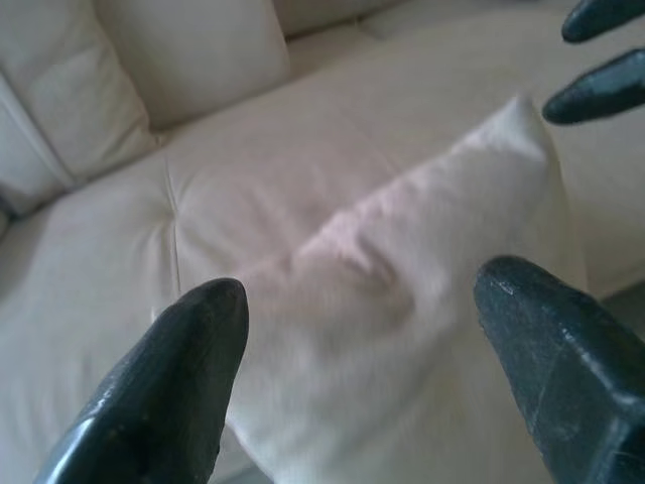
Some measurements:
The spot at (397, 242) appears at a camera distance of 23.2 centimeters.
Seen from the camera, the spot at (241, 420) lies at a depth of 21.2 centimeters.
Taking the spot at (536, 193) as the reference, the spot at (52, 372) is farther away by 14.7 centimeters.
